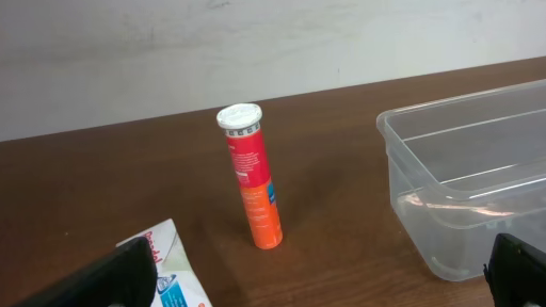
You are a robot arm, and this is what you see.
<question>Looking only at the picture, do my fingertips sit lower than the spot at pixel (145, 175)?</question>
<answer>Yes.</answer>
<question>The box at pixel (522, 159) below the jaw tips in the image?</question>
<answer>No.</answer>
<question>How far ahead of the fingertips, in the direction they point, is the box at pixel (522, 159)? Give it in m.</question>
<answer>0.27 m from the fingertips.</answer>
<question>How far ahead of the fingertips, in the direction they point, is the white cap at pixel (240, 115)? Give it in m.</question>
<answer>0.17 m from the fingertips.</answer>
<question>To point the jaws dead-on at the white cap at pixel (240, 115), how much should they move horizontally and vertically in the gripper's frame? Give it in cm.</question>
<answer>Go 6 cm to the left and 3 cm down.</answer>
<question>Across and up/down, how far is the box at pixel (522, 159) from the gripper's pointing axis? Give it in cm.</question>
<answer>In the end effector's frame, pointing the fingers straight at the box at pixel (522, 159) calls for a shift of 22 cm to the right and 13 cm down.</answer>
